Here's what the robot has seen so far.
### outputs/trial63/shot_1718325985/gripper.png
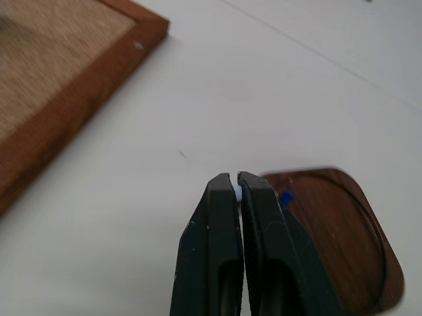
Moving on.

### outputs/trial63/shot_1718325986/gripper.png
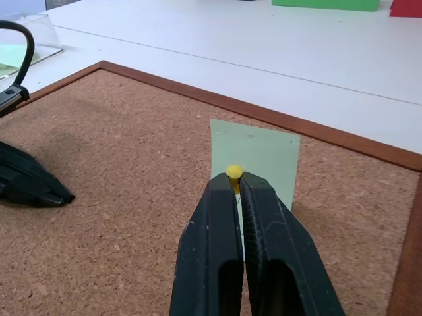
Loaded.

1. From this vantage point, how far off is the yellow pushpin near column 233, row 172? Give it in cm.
10.2
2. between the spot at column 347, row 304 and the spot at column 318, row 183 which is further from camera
spot at column 318, row 183
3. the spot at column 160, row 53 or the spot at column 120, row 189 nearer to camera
spot at column 120, row 189
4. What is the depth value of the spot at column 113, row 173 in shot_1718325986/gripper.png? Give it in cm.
19.7
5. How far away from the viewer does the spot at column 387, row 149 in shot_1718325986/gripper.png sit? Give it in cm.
18.7
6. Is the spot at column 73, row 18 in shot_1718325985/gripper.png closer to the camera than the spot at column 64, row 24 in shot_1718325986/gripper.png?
Yes.
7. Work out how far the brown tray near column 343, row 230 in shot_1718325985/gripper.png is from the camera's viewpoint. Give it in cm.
16.4
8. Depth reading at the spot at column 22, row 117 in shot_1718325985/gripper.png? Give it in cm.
13.2
